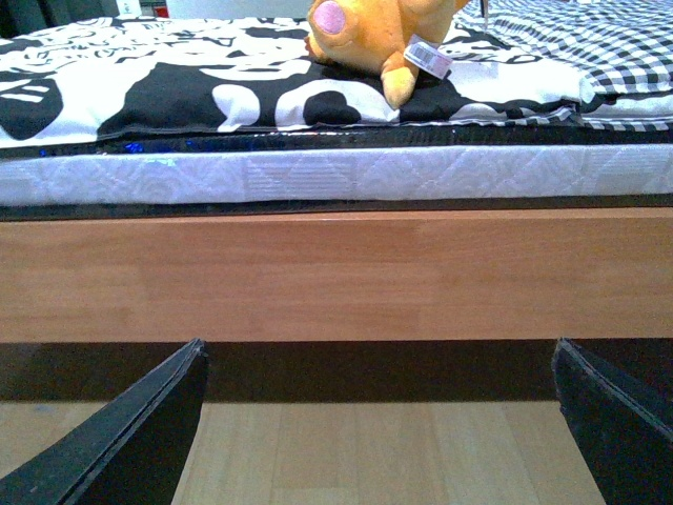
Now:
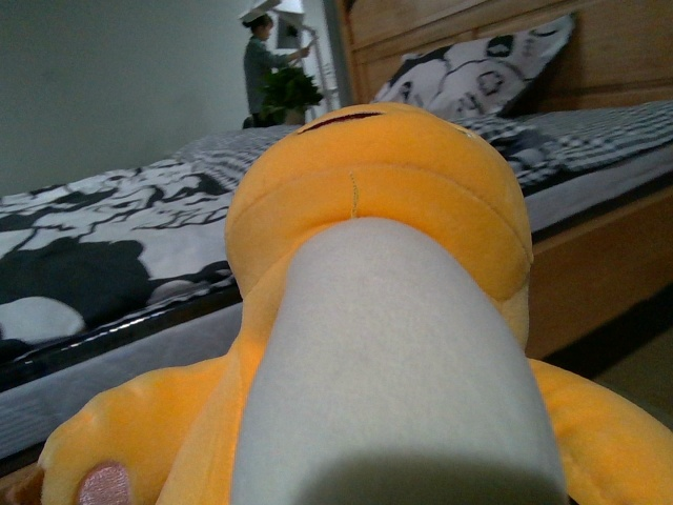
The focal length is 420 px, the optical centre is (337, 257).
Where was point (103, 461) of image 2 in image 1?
moved
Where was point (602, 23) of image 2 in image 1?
out of view
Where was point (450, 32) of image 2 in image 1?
out of view
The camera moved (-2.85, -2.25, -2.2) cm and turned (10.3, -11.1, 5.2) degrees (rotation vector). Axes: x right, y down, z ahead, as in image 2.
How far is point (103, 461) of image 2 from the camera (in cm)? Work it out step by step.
In image 1: it moved, so can't triangulate
Depth ≈ 10.6 cm
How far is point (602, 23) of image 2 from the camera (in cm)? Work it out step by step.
In image 1: out of view, so can't triangulate
Depth ≈ 89.1 cm
